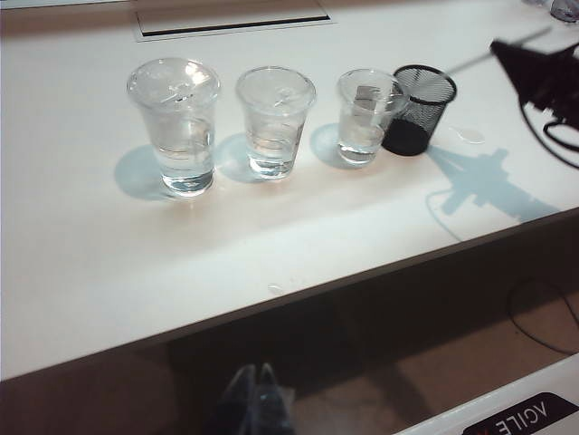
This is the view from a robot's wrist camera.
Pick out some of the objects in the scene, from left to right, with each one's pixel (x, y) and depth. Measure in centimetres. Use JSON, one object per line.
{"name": "clear plastic cup", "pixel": [175, 98], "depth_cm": 42.4}
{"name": "clear plastic cup", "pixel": [276, 101], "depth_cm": 47.8}
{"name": "clear plastic cup", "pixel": [371, 98], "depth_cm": 54.0}
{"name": "black mesh pen holder", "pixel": [410, 132], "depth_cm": 61.9}

